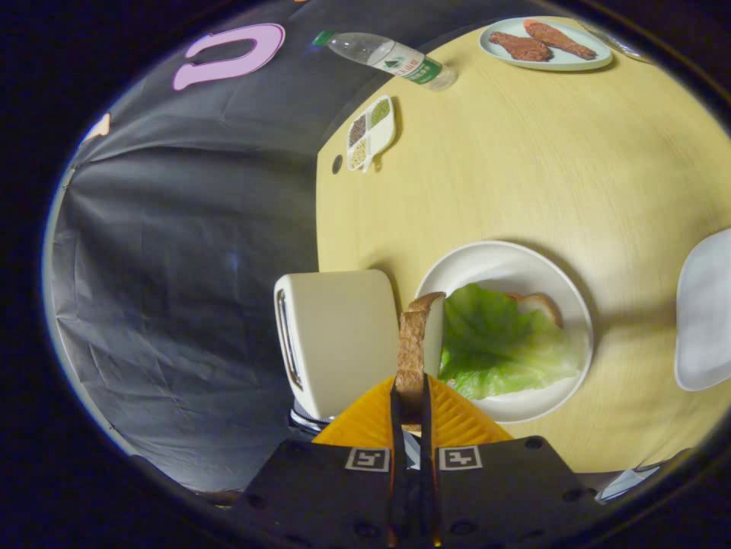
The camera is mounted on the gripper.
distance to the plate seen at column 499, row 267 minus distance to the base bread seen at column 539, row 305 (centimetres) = 4.5
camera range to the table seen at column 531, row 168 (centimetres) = 19.2
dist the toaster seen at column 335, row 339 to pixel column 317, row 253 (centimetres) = 60.8
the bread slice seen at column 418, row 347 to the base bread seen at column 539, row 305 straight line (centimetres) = 13.8
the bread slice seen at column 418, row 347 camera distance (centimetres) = 12.8
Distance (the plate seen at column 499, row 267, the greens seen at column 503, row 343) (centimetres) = 9.0
